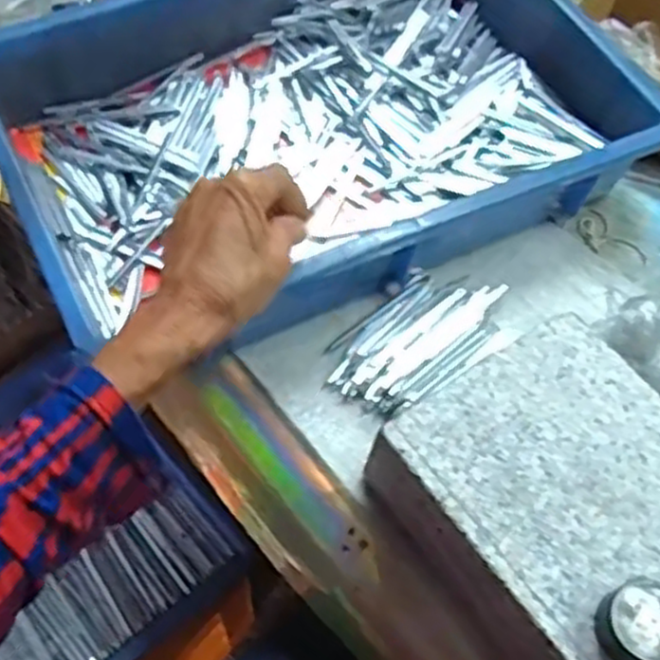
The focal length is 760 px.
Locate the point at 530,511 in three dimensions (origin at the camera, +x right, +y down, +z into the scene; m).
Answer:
(0.102, 0.093, 0.385)

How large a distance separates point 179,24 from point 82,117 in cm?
10.9

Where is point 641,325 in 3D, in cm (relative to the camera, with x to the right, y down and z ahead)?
(18.8, -0.1, 47.2)

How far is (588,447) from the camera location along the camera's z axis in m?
0.41

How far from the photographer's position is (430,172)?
589mm

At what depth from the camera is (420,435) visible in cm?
40.4

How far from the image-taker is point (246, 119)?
61.4 cm

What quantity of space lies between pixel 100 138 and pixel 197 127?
76 millimetres

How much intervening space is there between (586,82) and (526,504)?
364mm

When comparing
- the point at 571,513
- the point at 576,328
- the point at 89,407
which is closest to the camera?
the point at 89,407

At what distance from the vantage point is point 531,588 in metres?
0.36

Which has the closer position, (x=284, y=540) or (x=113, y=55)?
(x=284, y=540)

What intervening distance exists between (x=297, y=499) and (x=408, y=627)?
102 millimetres

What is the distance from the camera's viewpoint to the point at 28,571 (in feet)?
1.05

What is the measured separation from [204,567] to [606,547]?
1.270 feet

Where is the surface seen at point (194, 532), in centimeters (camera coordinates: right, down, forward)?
(-12.3, 18.4, 67.2)

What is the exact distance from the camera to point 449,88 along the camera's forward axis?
62.7 cm

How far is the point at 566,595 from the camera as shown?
1.198 feet

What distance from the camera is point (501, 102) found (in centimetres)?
62.2

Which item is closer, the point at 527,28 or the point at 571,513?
the point at 571,513

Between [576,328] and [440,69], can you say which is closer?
[576,328]

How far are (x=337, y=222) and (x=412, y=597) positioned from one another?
276 mm

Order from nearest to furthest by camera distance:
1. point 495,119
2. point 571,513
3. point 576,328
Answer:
point 571,513 < point 576,328 < point 495,119
